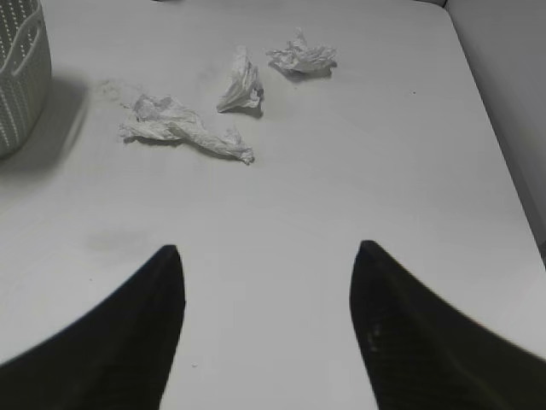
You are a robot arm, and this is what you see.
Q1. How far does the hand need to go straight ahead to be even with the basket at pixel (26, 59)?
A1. 10.5 in ahead.

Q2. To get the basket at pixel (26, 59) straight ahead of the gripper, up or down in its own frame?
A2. Move the gripper up.

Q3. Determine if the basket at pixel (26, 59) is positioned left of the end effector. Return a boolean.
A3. true

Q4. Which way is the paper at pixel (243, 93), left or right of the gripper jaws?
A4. Confirmed: left.

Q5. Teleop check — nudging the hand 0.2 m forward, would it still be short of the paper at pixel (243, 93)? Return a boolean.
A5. true

